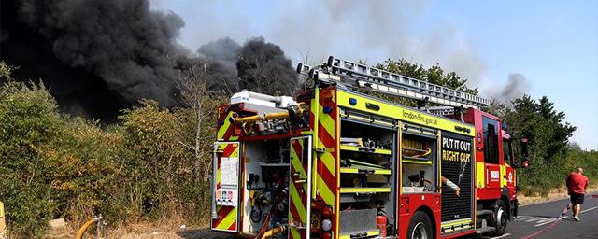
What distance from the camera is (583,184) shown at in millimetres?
13742

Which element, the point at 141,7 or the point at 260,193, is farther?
the point at 141,7

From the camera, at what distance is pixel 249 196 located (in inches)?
275

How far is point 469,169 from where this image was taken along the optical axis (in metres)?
8.93

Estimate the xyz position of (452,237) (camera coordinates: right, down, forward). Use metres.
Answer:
(2.55, 1.96, 8.23)

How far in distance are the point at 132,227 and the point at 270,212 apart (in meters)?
3.97

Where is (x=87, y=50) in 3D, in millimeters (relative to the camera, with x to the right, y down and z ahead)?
(-13522, -4388, 31672)

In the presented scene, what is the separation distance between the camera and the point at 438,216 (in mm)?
7730

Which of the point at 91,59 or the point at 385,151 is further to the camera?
the point at 91,59

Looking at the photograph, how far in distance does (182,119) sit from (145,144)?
1119mm

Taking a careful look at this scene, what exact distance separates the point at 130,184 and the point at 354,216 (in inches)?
233

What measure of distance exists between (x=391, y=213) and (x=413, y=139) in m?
1.36

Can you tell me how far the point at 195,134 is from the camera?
38.2 ft

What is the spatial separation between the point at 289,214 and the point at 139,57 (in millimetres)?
29928

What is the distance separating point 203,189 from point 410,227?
4.99m

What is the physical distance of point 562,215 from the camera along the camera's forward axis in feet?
46.5

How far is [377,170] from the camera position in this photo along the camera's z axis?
6.55m

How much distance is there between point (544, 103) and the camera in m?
38.3

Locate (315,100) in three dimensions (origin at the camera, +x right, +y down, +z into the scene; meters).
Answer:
(0.20, -0.23, 6.02)

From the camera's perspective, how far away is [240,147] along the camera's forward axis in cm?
700

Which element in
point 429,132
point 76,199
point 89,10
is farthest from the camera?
point 89,10

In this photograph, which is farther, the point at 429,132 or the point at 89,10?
the point at 89,10

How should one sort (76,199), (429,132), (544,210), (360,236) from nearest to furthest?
(360,236) < (429,132) < (76,199) < (544,210)
